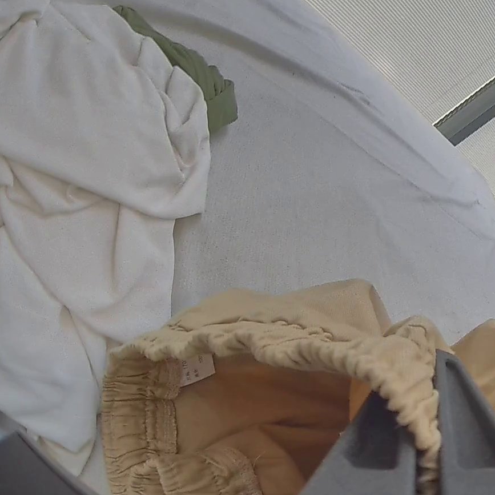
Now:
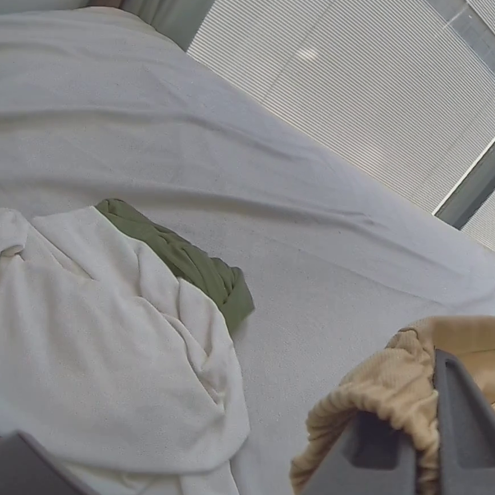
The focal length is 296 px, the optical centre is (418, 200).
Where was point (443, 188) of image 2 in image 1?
[446, 104]
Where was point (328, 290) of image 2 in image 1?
[311, 135]
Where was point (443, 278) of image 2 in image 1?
[426, 172]
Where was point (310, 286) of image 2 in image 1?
[295, 126]
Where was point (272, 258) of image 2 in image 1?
[264, 93]
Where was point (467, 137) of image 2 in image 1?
[482, 56]
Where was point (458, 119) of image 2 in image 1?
[477, 35]
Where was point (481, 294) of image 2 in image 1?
[459, 200]
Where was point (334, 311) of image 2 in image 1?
[313, 153]
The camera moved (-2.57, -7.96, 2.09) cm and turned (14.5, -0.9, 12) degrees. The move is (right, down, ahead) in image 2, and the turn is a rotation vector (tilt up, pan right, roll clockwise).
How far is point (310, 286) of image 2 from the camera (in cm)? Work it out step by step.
In image 1: (295, 126)
Lens distortion: too large to triangulate
Depth by eye ≈ 36.4 cm
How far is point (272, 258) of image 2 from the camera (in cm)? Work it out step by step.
In image 1: (264, 93)
Lens distortion: too large to triangulate
Depth by eye ≈ 35.4 cm
